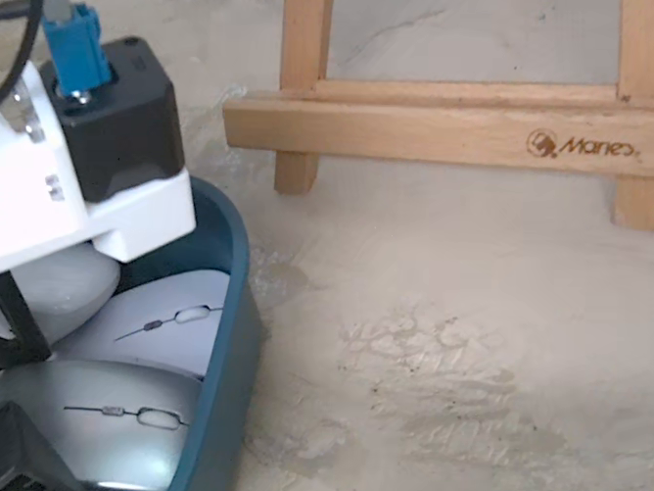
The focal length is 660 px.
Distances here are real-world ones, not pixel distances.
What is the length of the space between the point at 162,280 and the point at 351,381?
0.097 metres

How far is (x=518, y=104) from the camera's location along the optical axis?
0.283 m

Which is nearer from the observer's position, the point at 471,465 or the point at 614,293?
the point at 471,465

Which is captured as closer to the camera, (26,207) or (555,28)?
(26,207)

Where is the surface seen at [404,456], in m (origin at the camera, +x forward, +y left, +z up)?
(0.264, -0.031, -0.080)

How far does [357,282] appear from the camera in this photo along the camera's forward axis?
1.039 ft

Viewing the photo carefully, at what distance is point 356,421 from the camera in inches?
10.88

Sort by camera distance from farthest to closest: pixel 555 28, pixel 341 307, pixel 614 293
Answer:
pixel 555 28
pixel 341 307
pixel 614 293

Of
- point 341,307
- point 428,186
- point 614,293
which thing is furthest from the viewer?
point 428,186

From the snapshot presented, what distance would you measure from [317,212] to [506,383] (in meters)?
0.125

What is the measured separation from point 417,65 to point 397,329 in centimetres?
15.4

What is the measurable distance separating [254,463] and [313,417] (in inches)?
1.25

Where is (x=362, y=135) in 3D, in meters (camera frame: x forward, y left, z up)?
(0.296, -0.013, 0.041)

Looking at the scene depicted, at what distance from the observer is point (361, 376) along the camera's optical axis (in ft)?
0.946

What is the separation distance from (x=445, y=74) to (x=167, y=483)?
9.92 inches

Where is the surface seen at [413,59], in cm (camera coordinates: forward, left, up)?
(39.3, -4.3, 9.0)

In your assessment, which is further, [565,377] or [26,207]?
[565,377]

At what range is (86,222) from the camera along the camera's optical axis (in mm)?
195

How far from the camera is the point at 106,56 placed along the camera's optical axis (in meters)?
0.205

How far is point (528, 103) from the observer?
0.286 m

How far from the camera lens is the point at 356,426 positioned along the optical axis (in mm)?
275

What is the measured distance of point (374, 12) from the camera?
42.4 cm

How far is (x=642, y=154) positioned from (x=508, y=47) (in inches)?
5.42
